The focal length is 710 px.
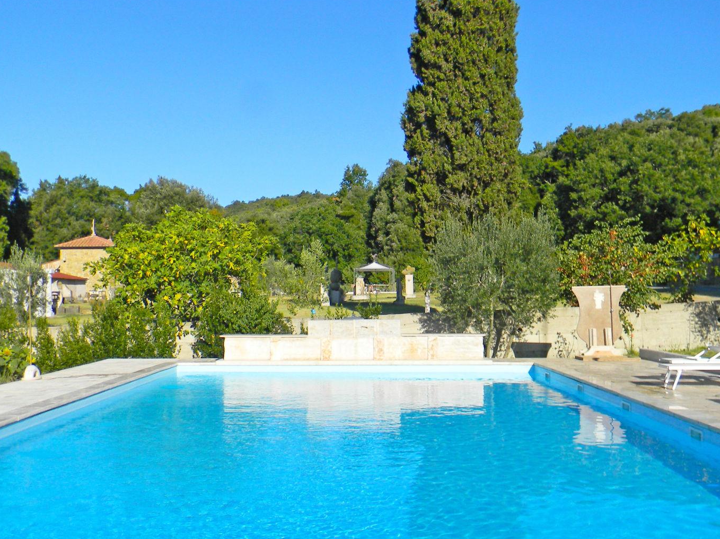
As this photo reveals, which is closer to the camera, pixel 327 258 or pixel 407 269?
pixel 407 269

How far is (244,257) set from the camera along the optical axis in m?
16.8

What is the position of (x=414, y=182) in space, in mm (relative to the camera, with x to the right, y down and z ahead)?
(1636, -2628, 21506)

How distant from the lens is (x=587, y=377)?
38.1 ft

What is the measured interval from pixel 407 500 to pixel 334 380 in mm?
7313

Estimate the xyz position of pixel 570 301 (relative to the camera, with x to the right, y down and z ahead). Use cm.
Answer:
(508, 78, 1730)

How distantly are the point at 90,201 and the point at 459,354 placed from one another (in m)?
70.6

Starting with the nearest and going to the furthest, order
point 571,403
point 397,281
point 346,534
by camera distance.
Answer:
point 346,534, point 571,403, point 397,281

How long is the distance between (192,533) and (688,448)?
17.9 ft

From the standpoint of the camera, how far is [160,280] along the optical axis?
16324mm

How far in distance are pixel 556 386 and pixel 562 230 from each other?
97.9 ft

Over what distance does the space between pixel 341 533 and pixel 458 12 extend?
18.8 metres

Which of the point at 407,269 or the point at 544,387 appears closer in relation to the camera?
the point at 544,387

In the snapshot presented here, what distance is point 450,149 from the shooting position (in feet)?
70.5

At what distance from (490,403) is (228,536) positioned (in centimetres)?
655

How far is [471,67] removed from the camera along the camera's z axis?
2106cm

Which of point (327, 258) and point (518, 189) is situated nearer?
point (518, 189)

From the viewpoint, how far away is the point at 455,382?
13386mm

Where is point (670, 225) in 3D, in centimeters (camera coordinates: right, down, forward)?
(1615, -227, 3737)

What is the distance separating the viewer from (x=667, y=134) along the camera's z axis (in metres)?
46.4

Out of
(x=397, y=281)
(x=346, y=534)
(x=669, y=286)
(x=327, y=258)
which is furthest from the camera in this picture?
(x=327, y=258)

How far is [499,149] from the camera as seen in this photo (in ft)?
69.2

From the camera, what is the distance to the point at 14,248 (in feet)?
67.6
